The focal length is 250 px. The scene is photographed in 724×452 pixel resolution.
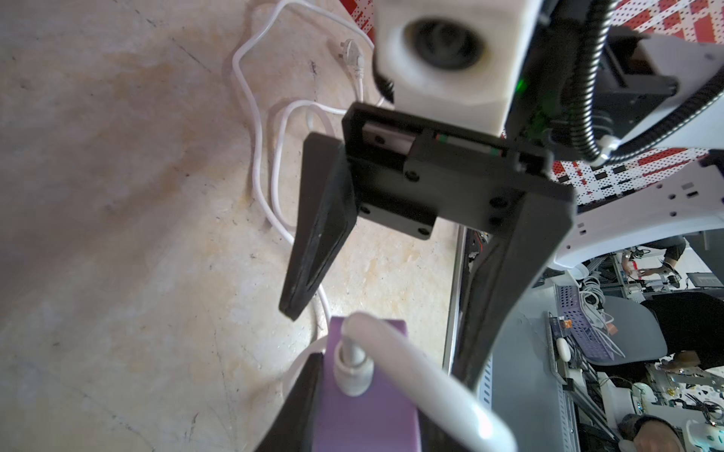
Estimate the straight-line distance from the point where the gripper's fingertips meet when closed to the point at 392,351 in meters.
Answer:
0.04

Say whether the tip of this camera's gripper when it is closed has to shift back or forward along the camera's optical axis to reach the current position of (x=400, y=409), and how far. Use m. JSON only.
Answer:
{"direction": "back", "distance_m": 0.020}

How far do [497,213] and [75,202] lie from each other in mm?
274

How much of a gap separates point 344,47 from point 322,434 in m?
0.47

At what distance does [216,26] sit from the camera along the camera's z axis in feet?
0.96

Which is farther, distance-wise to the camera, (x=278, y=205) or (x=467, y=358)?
(x=278, y=205)

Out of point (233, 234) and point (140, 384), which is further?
point (233, 234)

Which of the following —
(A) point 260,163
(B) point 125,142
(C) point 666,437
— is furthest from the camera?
(C) point 666,437

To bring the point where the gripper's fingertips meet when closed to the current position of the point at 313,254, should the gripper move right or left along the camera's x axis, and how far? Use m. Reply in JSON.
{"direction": "left", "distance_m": 0.025}

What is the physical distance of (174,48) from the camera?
0.833ft

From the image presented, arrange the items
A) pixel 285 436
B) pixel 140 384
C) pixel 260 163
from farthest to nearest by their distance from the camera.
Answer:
pixel 260 163, pixel 140 384, pixel 285 436

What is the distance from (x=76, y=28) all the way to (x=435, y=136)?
0.30 m

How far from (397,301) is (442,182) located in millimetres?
271

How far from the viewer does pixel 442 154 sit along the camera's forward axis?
11.4cm

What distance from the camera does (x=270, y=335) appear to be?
0.786 ft

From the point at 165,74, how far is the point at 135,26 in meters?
0.05

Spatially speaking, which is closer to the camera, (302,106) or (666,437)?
(302,106)

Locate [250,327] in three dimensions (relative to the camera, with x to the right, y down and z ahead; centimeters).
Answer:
(-10.5, 8.9, 23.1)

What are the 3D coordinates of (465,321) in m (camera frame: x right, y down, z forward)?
(0.044, 0.041, 0.113)

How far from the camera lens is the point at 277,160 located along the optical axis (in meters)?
0.30

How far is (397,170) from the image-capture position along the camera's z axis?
0.416 ft

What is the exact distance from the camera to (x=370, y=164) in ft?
0.43

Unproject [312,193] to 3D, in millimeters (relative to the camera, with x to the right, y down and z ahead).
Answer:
(-24, -13, 117)

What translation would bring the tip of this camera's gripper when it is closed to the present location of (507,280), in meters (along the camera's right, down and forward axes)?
(0.055, -0.030, 0.003)

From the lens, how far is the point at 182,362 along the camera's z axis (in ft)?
0.63

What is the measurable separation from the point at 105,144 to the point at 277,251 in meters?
0.16

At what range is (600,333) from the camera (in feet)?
3.12
